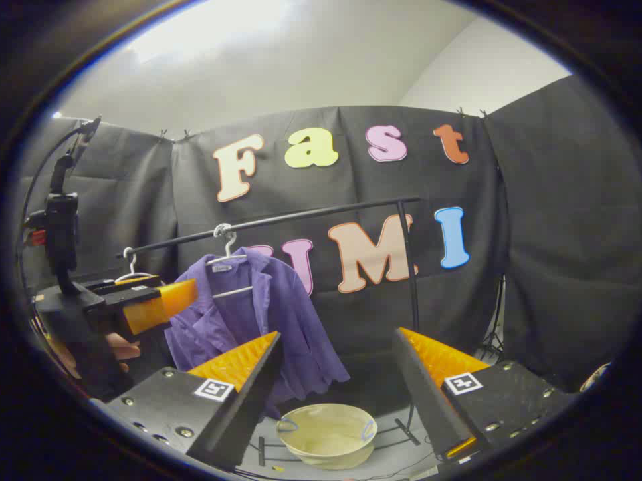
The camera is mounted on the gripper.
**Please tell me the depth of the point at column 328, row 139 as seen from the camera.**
0.894 m.

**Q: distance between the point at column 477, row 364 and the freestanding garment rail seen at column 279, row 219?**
approx 0.508 m

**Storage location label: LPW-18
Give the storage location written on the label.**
LPW-18

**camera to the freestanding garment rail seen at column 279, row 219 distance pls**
The freestanding garment rail seen at column 279, row 219 sits about 0.525 m away.

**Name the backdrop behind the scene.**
Black fabric curtains with colorful letters

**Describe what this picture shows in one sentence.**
A fisheye view past two black and orange gripper jaws shows a purple jacket hanging on a black clothes rack above a cream basket, with colorful letters on a black curtain behind.

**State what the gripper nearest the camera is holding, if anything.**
Nothing; its jaws are open and empty

